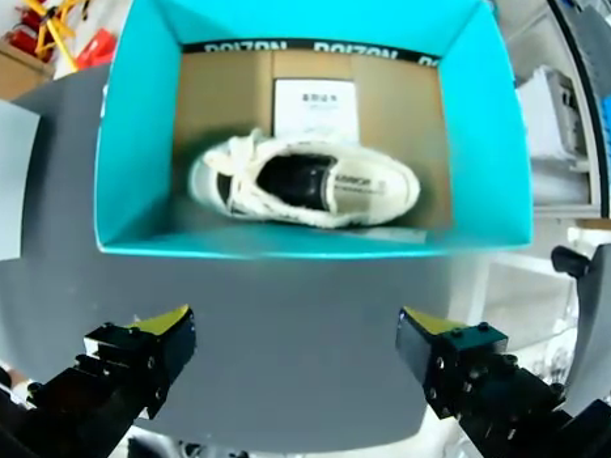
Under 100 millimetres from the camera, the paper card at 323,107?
no
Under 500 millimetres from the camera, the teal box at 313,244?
yes
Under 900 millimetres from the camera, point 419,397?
yes
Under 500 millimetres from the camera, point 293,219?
yes
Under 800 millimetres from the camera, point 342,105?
yes
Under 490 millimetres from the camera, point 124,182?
yes
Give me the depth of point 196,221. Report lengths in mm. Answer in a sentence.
The depth of point 196,221 is 333 millimetres.
